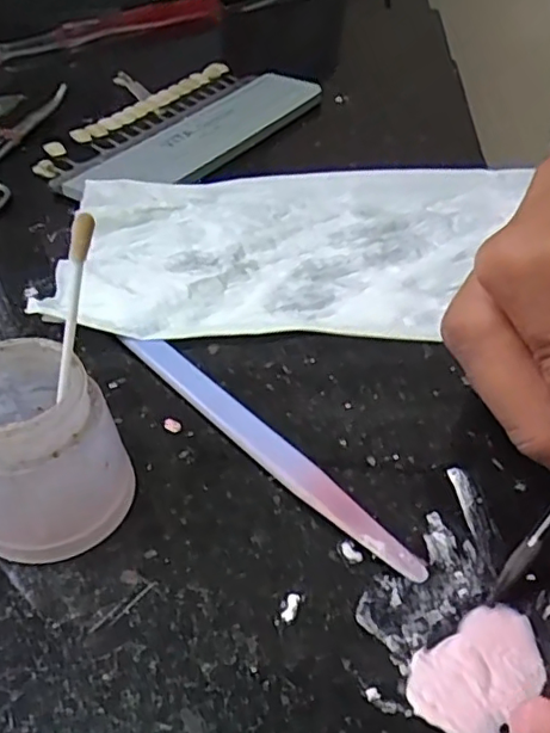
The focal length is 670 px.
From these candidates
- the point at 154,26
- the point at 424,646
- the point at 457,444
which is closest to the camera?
the point at 424,646

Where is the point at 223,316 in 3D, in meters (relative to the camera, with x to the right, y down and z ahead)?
(-0.016, -0.016, 0.217)

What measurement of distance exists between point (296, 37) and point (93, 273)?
1.775 feet

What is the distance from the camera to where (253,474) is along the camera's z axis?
0.569ft

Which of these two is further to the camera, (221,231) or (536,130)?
(536,130)

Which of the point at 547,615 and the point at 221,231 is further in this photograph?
the point at 221,231

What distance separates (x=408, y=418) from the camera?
188 mm

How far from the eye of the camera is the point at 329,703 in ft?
0.43

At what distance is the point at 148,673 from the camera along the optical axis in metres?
0.13

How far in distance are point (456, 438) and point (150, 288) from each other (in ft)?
0.36

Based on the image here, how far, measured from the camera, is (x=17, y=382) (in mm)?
160

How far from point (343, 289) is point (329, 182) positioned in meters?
0.07

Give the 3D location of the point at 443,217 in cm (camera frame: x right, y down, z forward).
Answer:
(6.4, -5.6, 26.2)

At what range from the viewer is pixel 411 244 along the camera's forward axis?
0.817ft

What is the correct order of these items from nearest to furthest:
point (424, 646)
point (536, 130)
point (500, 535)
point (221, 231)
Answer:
point (424, 646) < point (500, 535) < point (221, 231) < point (536, 130)

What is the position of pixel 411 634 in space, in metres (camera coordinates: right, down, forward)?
(0.029, 0.057, 0.140)

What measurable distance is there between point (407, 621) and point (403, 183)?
18.8cm

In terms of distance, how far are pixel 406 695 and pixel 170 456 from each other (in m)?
0.08

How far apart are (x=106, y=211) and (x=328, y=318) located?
9.9 centimetres

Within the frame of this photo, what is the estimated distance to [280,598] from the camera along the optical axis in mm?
146

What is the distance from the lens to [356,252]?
24.5cm

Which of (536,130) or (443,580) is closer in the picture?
(443,580)

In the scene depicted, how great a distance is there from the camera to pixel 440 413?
7.43 inches
